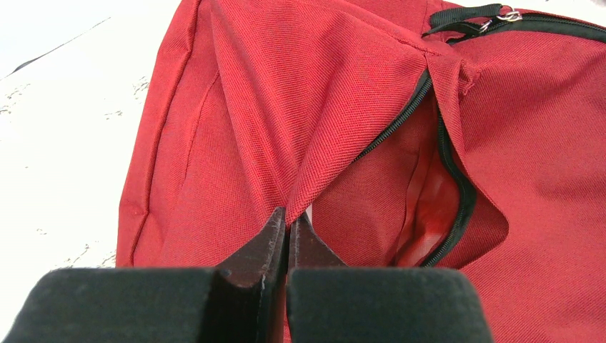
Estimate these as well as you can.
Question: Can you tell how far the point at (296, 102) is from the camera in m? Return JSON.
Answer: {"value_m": 0.179}

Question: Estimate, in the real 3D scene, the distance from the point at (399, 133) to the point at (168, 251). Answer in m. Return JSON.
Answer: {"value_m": 0.188}

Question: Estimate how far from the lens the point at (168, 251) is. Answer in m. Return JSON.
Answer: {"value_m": 0.211}

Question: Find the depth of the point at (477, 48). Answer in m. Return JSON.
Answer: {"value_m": 0.217}

